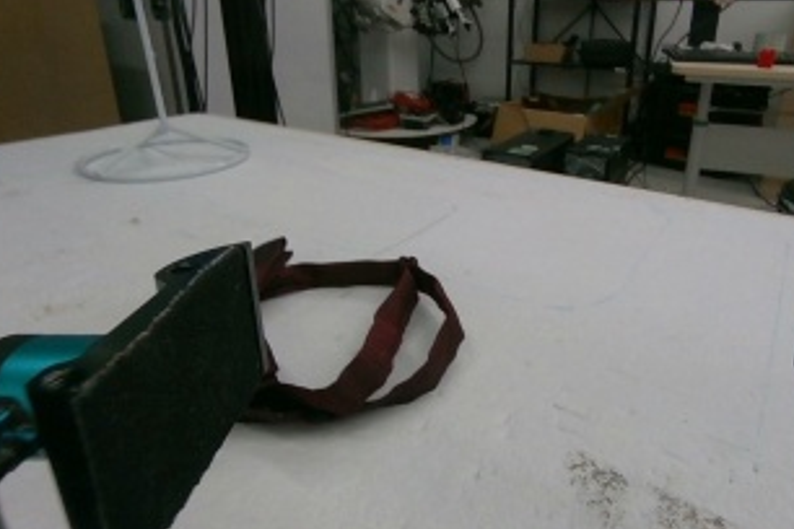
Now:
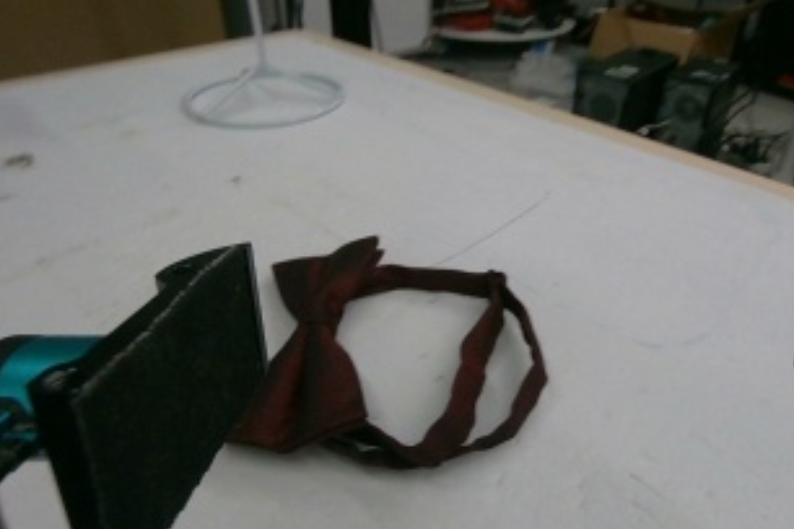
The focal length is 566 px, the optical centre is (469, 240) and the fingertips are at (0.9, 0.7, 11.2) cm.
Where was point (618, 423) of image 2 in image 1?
[538, 368]
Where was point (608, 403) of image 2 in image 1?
[527, 354]
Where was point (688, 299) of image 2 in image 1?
[594, 272]
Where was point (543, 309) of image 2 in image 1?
[457, 292]
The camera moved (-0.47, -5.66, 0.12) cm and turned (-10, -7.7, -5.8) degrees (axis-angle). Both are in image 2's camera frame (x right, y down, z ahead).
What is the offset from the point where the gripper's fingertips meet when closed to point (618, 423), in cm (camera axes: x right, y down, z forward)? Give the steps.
In image 1: (538, 368)
Lens distortion: small
Corrected for the turn = (538, 368) rotated by (10, 7.7, 5.8) degrees = (606, 279)
Parallax in y = 279 - 423 = -144 px
Pixels from centre = 279 - 240 = 39 px
Depth = (focal length × move down - pixels from centre × move ahead) / parallax = (566 × (-5.66) - 39 × 0.12) / (-144) = (-3203.56 - 4.68) / (-144) = -3208.24 / (-144) = 22.3 cm
Right of the camera = (x - centre x) × depth / focal length = (618 - 469) × 22.3 / 566 = 5.9 cm
Down from the camera = (y - centre y) × depth / focal length = (423 - 240) × 22.3 / 566 = 7.2 cm
From the fingertips = (right, down, depth) - fingertips = (5.9, 7.2, 22.3) - (0.9, 0.7, 11.2) = (5.0, 6.5, 11.1) cm
Is that point where the fingertips would close? no
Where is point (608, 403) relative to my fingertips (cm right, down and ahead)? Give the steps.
In image 1: (527, 354)
Lens distortion: small
Corrected for the turn = (527, 354) rotated by (10, 7.7, 5.8) degrees = (596, 264)
Parallax in y = 264 - 403 = -139 px
Pixels from centre = 264 - 240 = 24 px
Depth = (focal length × move down - pixels from centre × move ahead) / parallax = (566 × (-5.66) - 24 × 0.12) / (-139) = (-3203.56 - 2.88) / (-139) = -3206.44 / (-139) = 23.1 cm
Right of the camera = (x - centre x) × depth / focal length = (608 - 469) × 23.1 / 566 = 5.7 cm
Down from the camera = (y - centre y) × depth / focal length = (403 - 240) × 23.1 / 566 = 6.7 cm
From the fingertips = (right, down, depth) - fingertips = (5.7, 6.7, 23.1) - (0.9, 0.7, 11.2) = (4.8, 6.0, 11.9) cm
Is that point where the fingertips would close? no
